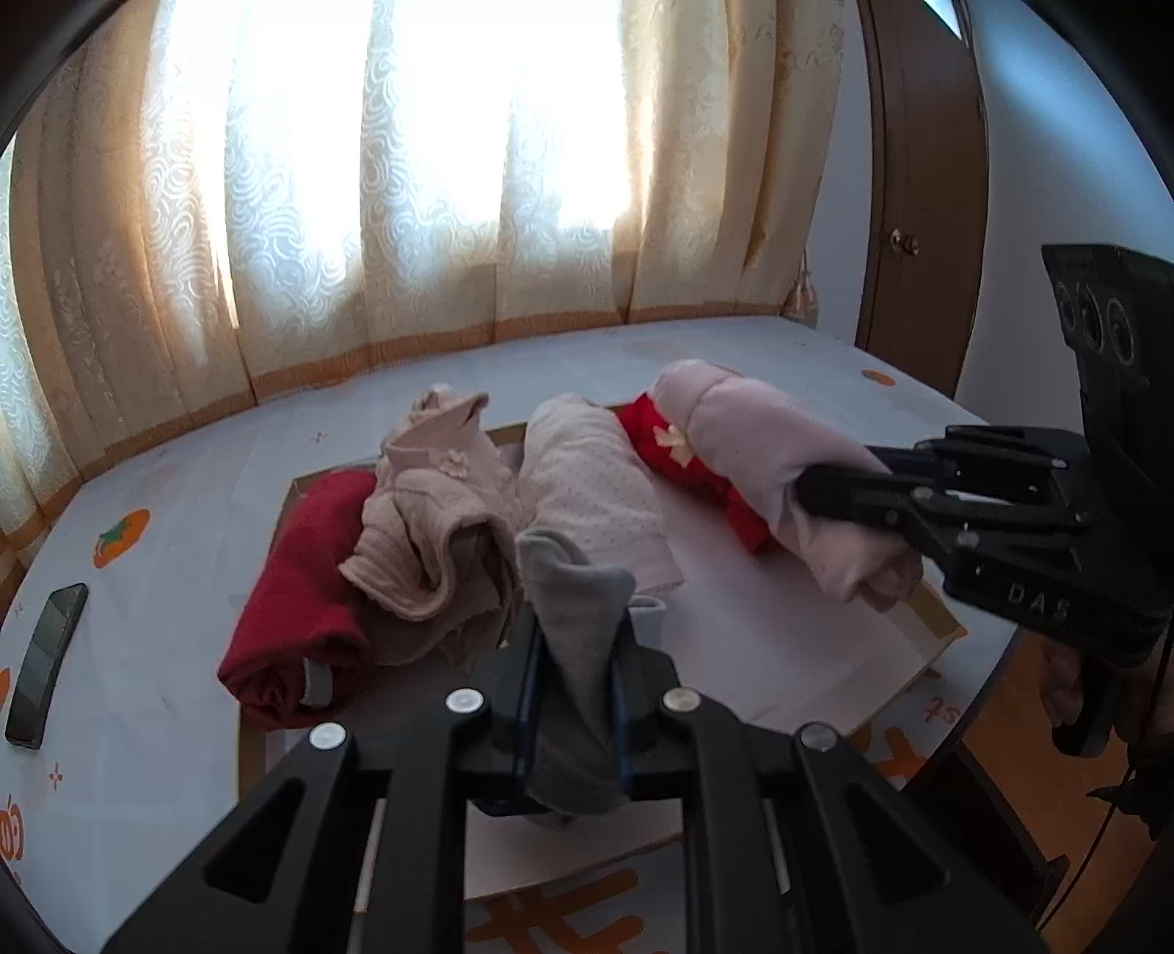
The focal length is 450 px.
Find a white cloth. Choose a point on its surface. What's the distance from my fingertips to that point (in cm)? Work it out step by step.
Where the fingertips would meet: pixel (572, 618), depth ≈ 13.1 cm
White cloth: pixel (585, 485), depth ≈ 17.5 cm
Ahead = object depth - fingertip depth = 17.5 - 13.1 = 4.4 cm
Right of the fingertips ≈ 0.5 cm
Down from the fingertips ≈ -4.1 cm
Total distance = √(ahead² + right² + down²) = √(4.4² + 0.5² + (-4.1)²) = 6.0 cm
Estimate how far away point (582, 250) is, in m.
0.453
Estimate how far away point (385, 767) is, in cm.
6.2
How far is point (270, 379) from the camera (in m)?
0.395
